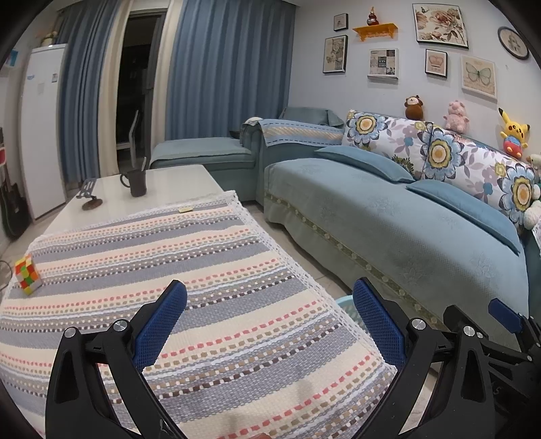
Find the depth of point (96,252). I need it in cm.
35
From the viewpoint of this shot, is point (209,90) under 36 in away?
no
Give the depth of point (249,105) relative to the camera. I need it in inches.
86
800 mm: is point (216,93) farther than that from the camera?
yes
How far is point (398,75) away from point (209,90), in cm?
189
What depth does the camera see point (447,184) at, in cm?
75
